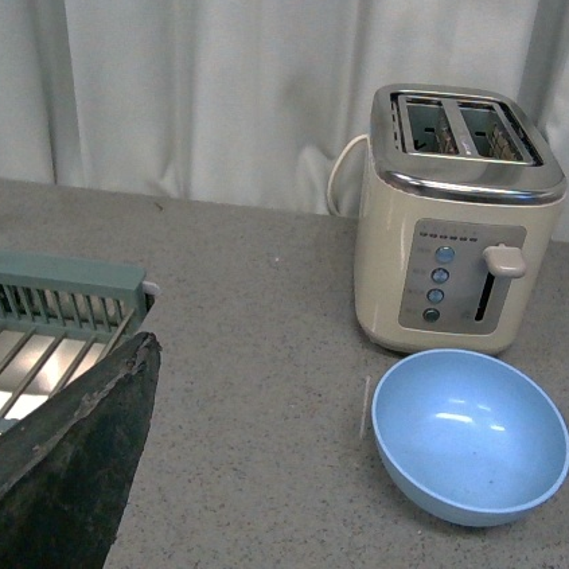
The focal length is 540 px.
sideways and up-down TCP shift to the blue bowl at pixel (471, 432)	4 inches to the right, 10 inches down
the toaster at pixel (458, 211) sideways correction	3 inches to the right
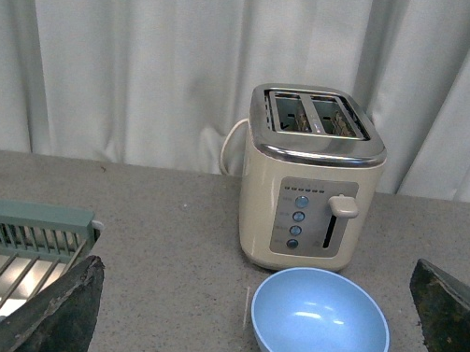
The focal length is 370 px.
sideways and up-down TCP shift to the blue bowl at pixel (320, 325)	4 inches to the right, 10 inches down
